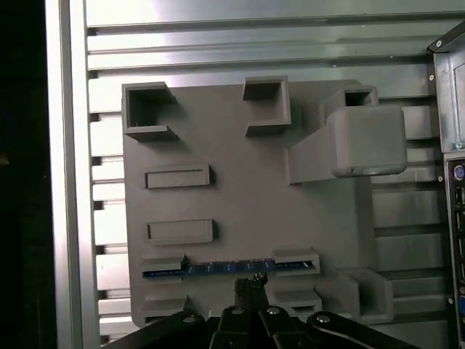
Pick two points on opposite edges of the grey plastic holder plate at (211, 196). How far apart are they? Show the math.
Actual span ~ 21.7 cm
Opposite edges: (127, 208), (370, 197)
Span in the image = sqrt((370 - 127)**2 + (208 - 197)**2) = 243 px
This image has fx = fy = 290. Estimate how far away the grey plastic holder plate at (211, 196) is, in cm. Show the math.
Depth = focal length * actual span / span in the image = 290 * 21.7 / 243 = 25.9 cm
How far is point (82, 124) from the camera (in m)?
0.260
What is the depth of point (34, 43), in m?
1.070
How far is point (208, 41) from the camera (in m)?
0.265
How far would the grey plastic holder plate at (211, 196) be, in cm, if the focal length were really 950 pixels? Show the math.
Depth = focal length * actual span / span in the image = 950 * 21.7 / 243 = 84.8 cm
